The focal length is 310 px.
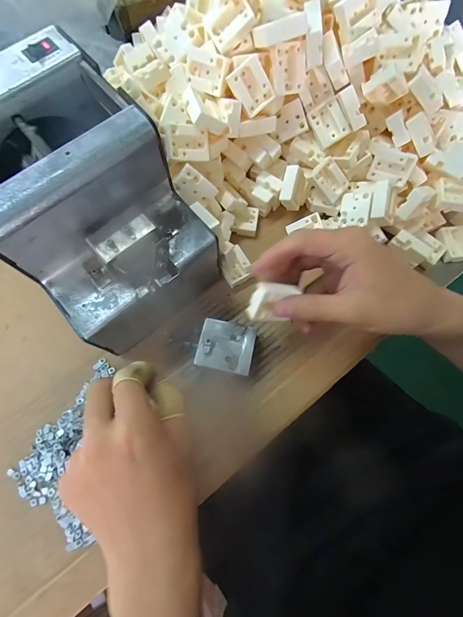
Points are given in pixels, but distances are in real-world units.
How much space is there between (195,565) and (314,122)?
357 millimetres

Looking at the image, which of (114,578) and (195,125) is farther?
(195,125)

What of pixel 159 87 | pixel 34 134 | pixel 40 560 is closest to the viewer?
pixel 34 134

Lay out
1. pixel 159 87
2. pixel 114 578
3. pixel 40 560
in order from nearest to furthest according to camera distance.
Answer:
pixel 114 578
pixel 40 560
pixel 159 87

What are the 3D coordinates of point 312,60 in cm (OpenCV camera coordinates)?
(6.7, -20.6, 25.9)

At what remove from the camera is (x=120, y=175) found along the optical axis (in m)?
0.202

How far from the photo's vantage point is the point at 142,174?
0.215 metres

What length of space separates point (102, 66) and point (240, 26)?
195 millimetres

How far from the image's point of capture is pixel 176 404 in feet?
0.759

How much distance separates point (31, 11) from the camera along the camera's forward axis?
0.906ft

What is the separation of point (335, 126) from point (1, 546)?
18.06 inches

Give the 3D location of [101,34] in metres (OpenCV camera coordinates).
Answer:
(-0.151, -0.316, 0.360)

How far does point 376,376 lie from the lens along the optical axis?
0.460m

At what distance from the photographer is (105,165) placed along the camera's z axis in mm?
192

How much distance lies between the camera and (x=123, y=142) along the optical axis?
0.191 meters

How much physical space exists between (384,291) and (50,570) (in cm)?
32.9

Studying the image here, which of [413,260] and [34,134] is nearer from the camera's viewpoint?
[34,134]

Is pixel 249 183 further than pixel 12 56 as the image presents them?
Yes

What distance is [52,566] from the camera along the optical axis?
0.244 meters

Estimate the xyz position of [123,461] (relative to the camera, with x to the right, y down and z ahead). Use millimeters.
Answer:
(-61, 87, 177)

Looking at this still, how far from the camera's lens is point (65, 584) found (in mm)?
241

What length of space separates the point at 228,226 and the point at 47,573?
1.060ft

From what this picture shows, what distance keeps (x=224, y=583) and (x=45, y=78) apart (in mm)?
544
